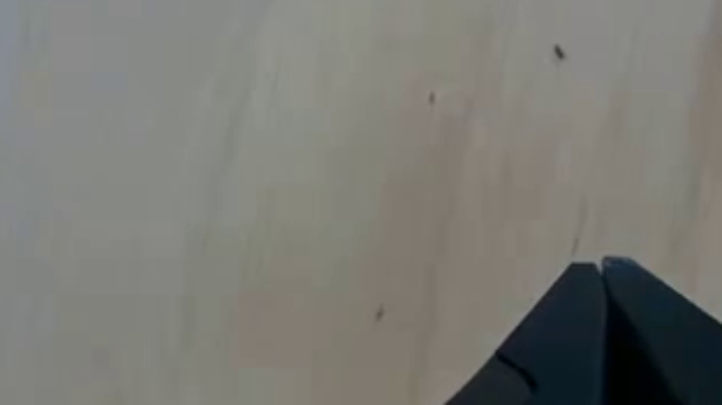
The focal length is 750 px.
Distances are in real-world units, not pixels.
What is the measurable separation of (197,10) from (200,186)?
0.129 feet

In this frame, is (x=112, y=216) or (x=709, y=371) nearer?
(x=709, y=371)

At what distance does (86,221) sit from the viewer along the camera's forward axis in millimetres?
174

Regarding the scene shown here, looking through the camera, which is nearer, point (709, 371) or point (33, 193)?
point (709, 371)

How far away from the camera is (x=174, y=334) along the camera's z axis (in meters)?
0.172

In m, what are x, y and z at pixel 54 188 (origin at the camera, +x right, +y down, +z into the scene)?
(-0.064, -0.003, 0.174)

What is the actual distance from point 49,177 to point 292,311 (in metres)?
0.059

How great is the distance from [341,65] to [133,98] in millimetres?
45

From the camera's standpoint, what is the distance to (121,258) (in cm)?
17.3

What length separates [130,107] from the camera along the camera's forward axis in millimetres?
174

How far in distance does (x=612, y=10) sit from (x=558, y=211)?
1.99 inches

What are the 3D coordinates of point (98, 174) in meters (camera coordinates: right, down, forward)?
(-0.055, -0.006, 0.174)

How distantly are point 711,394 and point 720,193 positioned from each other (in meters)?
0.122

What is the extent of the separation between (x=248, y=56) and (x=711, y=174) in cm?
11.2

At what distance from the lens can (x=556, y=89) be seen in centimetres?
17.1

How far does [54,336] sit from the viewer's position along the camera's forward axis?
0.173 metres

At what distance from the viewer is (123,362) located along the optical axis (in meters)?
0.172

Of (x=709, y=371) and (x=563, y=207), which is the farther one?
(x=563, y=207)

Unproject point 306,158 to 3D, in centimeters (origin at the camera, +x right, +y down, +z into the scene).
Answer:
(-1.1, -1.0, 17.3)

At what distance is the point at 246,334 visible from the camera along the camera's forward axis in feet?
0.564

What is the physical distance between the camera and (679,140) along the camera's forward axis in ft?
0.556
